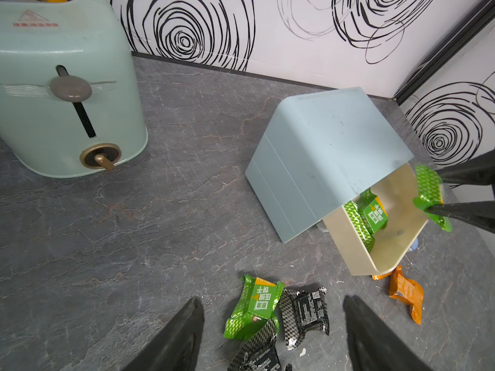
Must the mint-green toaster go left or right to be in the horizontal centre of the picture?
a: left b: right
b
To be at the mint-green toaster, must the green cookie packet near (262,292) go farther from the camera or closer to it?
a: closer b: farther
a
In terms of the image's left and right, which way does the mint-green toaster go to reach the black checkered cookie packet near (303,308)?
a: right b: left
a
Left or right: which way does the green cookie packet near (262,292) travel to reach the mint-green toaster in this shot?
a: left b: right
a
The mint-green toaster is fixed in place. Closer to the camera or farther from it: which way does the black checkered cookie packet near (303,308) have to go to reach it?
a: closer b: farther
a
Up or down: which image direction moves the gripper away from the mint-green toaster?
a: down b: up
a
